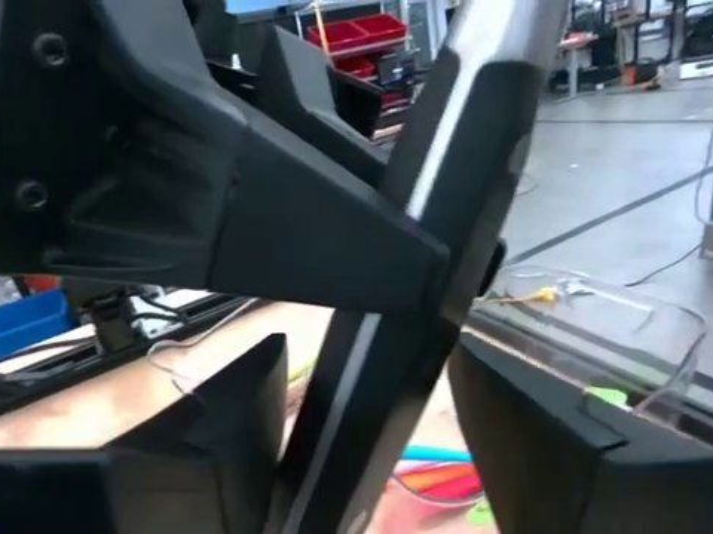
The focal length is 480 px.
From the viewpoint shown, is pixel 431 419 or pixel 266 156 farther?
pixel 431 419

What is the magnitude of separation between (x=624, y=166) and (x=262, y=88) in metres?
4.191

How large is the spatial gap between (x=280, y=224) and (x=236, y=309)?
661 millimetres

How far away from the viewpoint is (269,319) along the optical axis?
67.7 cm

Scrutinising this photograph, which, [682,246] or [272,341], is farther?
[682,246]

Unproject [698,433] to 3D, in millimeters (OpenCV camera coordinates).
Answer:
(260, 128, 384)

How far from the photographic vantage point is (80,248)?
0.088 m

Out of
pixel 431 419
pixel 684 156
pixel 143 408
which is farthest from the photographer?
pixel 684 156

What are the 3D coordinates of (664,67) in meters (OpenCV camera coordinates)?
(3.031, -1.975, 4.964)

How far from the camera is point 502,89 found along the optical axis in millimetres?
69

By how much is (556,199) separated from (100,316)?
3253 mm

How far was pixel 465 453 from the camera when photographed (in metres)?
0.390

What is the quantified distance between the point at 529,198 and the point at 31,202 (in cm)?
364.5

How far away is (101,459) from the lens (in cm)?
3.3

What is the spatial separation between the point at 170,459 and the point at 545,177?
4.100m

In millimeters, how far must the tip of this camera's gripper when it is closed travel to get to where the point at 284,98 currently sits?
62

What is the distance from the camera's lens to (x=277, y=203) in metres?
0.076

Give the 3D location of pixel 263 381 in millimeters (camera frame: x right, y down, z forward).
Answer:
(-15, 19, 77)

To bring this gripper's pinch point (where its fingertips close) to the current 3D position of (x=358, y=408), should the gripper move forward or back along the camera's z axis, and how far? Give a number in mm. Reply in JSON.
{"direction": "back", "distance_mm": 28}

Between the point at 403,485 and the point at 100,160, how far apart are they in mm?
351

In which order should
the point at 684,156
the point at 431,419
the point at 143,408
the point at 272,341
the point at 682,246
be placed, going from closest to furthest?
1. the point at 272,341
2. the point at 431,419
3. the point at 143,408
4. the point at 682,246
5. the point at 684,156

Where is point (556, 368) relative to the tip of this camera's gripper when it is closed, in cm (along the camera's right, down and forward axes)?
(19.0, 7.9, 36.9)

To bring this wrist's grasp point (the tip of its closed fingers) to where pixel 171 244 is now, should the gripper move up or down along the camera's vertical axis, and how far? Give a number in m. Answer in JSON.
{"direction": "up", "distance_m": 0.023}

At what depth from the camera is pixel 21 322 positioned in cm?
215.2

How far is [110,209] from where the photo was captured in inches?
3.46

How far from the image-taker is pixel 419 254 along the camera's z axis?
74 mm

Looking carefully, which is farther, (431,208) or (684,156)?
(684,156)
